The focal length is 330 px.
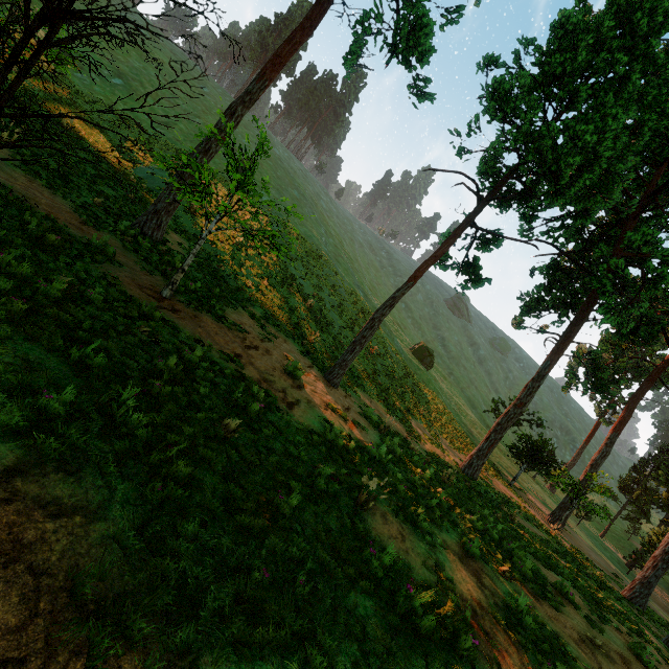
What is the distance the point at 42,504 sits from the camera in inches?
118

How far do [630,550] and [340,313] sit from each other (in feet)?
189

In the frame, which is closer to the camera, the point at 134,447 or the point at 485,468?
the point at 134,447

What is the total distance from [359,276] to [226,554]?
49704 millimetres

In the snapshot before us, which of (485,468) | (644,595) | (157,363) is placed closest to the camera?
(157,363)

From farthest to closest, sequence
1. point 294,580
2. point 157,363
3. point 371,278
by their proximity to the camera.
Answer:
point 371,278 > point 157,363 > point 294,580

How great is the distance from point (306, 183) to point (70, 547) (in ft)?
251

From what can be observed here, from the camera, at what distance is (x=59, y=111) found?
64.0ft

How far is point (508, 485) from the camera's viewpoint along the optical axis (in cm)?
2842

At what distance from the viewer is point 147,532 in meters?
3.45

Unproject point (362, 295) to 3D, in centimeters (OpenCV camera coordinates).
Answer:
(368, -521, 4447)

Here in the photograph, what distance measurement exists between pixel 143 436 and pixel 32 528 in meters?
1.60

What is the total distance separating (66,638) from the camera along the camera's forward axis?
7.67 feet

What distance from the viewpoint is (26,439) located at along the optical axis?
3.29m

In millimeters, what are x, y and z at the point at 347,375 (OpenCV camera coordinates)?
(790, 2496, 20219)

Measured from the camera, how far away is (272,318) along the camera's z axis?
17.9 meters

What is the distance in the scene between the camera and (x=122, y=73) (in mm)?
34469

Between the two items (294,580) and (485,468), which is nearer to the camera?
(294,580)

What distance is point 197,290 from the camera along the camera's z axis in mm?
12172

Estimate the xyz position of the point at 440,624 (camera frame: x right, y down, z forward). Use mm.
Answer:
(1652, 4515, 5207)

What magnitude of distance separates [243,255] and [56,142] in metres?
10.1

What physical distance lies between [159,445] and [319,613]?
2.84m
